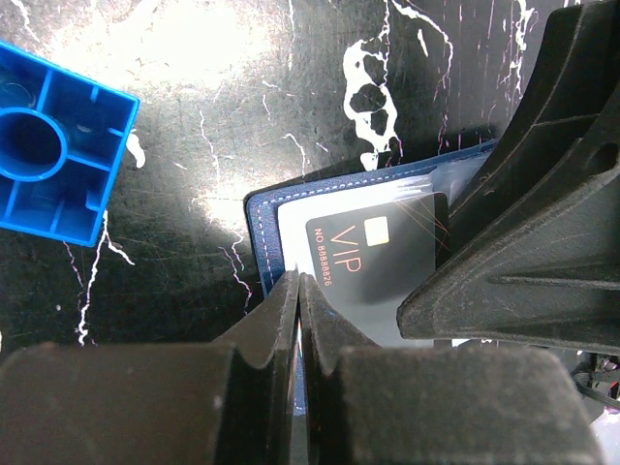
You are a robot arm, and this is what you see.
What's the depth to the surface at (x=480, y=257) (cm)? No need to be exact. Tell me briefly. -> 12 centimetres or so.
How far away from the viewer does the surface at (x=241, y=193) sit (cm)? No need to be exact. Tell me briefly. -> The camera is 13 centimetres from the surface at (x=241, y=193).
For this image, determine the depth of the surface at (x=325, y=231). Report lengths in cm. No need to be exact. Tell me briefly. -> Depth: 14 centimetres.
Which has more distance from the camera: the surface at (x=23, y=216) or the surface at (x=232, y=115)? Tell me briefly. -> The surface at (x=232, y=115).
What is the depth value of the surface at (x=590, y=112) (cm)? No need to be exact. Tell me briefly. -> Somewhere near 13 centimetres.
